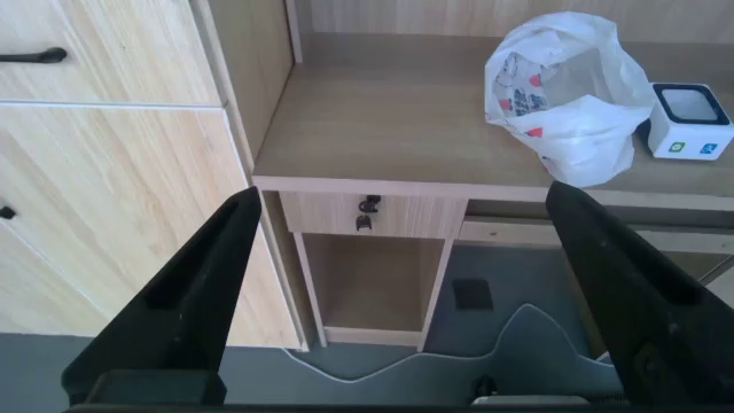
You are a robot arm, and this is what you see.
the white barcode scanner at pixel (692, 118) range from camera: 506 mm
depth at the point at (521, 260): 1116 mm
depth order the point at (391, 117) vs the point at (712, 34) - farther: the point at (712, 34)
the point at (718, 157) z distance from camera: 532 mm
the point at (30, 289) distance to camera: 741 mm
